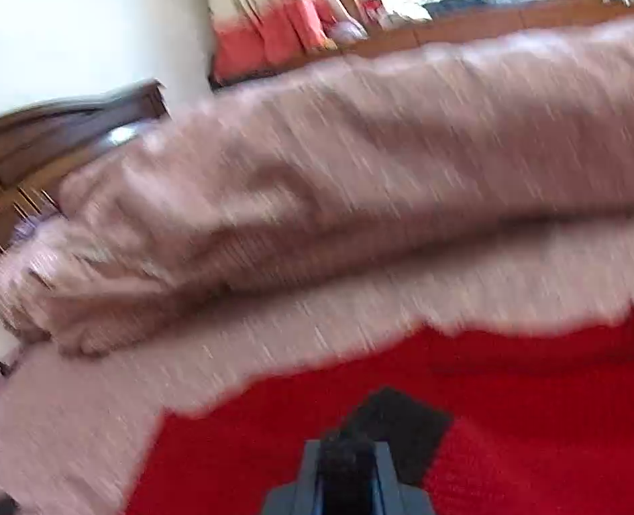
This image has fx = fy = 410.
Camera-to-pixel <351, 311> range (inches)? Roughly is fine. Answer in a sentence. It's 12 in away.
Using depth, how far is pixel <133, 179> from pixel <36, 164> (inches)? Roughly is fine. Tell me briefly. Roughly 46 in.
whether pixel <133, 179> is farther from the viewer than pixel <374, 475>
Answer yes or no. Yes
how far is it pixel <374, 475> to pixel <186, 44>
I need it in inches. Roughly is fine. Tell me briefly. 101 in or so.
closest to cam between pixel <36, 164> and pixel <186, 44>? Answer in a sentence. Pretty sure it's pixel <36, 164>.
